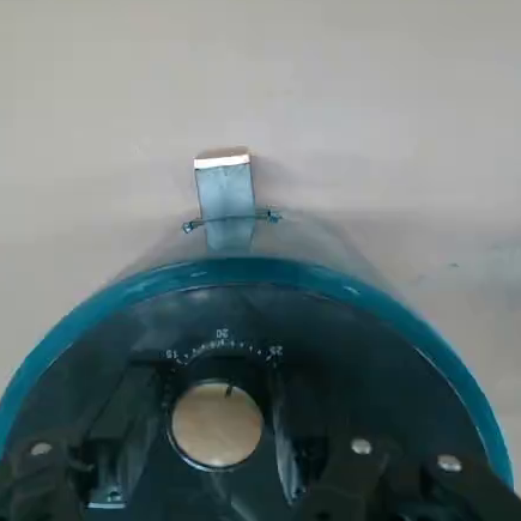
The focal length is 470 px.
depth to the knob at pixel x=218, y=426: 5.9 inches.
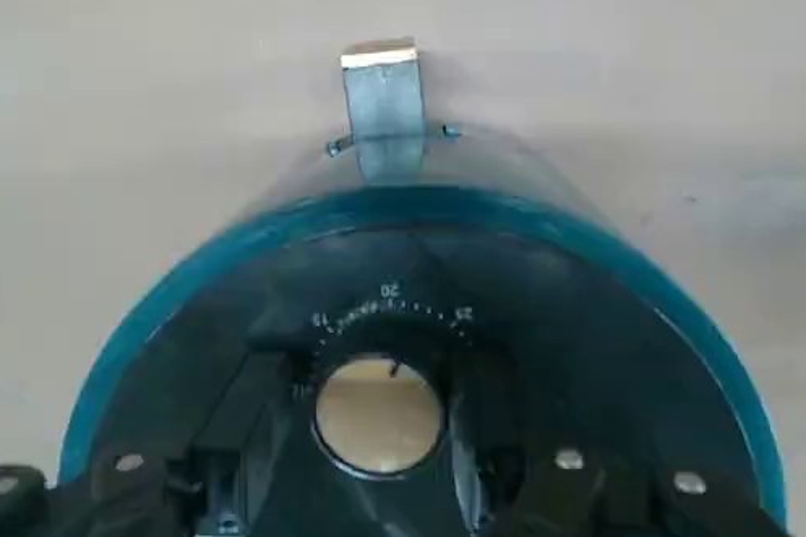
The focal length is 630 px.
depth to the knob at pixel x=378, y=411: 5.8 inches.
